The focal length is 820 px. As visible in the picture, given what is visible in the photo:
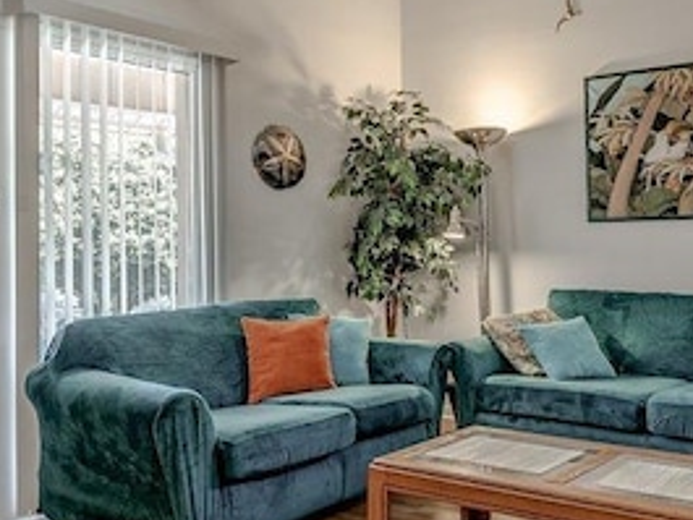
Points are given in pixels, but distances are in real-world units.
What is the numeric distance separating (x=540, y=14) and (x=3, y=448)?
11.3 feet

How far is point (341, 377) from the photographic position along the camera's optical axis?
13.0 feet

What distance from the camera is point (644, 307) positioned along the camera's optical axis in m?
4.02

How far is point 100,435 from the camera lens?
3186 mm

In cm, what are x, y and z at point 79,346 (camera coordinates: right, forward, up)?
(-101, 353, -33)

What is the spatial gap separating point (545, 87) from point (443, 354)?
175 centimetres

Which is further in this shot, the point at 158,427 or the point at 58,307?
the point at 58,307

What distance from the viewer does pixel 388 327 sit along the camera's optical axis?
191 inches

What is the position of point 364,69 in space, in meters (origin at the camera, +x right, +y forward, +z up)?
(0.13, 5.13, 1.19)

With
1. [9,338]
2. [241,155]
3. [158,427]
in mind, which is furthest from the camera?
[241,155]

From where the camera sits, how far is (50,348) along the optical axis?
142 inches

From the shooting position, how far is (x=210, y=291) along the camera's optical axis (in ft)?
14.2

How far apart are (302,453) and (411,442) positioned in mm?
719

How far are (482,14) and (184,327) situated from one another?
8.57 feet

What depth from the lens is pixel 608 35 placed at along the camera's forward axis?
4.34m

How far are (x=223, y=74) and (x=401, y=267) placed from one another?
1412 mm

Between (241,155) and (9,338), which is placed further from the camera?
(241,155)

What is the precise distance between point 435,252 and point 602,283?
0.97 m

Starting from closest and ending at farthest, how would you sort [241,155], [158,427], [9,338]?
1. [158,427]
2. [9,338]
3. [241,155]

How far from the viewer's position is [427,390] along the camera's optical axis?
152 inches

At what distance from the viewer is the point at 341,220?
4976mm

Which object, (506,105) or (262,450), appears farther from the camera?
(506,105)

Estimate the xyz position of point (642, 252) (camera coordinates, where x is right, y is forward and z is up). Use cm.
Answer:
(162, 425, 4)
